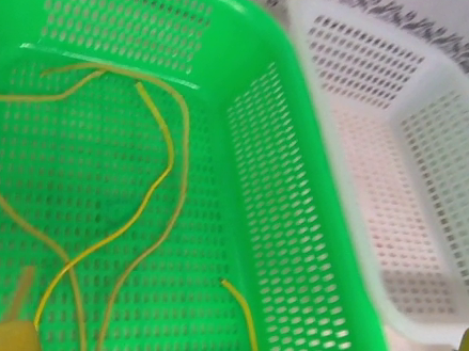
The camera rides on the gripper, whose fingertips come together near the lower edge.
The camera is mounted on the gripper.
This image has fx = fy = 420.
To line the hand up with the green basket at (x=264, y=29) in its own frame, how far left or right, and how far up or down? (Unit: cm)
right: 1.3 cm; up: 3.8 cm
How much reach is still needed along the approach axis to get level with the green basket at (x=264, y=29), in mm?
336 mm
